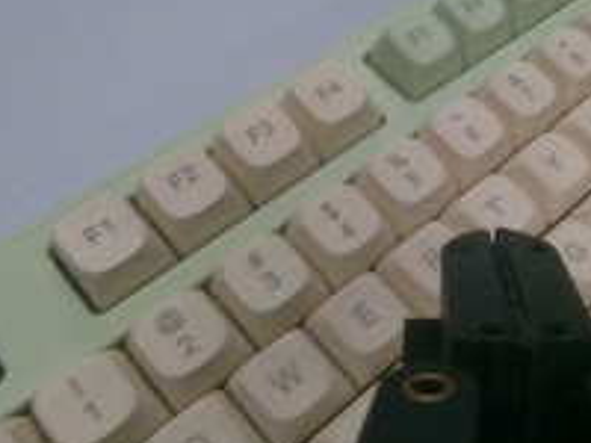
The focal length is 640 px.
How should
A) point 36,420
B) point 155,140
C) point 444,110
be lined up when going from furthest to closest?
1. point 155,140
2. point 444,110
3. point 36,420

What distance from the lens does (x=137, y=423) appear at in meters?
0.12

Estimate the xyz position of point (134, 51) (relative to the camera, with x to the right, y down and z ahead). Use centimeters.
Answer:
(-5.0, -5.4, 22.3)

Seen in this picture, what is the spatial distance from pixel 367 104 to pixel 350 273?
1.68 inches

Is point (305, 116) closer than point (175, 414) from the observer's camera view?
No

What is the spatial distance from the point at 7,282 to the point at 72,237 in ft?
0.06

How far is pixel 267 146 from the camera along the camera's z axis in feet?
0.47

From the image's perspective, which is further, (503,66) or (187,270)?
(503,66)

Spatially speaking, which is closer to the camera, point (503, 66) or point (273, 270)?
point (273, 270)

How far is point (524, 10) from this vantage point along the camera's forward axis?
165mm

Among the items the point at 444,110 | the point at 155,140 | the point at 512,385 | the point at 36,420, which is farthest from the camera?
the point at 155,140

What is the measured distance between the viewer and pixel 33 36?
0.23 m

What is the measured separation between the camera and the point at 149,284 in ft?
0.45

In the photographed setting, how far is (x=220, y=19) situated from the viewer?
228 millimetres

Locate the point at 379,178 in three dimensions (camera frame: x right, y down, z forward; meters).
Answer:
(0.018, -0.009, 0.137)

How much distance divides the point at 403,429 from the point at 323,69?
0.11 metres

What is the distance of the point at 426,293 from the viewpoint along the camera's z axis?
126 millimetres

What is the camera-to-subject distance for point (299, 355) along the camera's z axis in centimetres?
12.1

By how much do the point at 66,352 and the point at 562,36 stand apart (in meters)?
0.13

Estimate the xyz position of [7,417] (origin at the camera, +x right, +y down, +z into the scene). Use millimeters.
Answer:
(-51, 36, 127)

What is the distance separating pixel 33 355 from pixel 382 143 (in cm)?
8.4

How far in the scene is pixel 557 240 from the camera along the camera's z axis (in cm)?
12.9

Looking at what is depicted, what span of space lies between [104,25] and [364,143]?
121mm
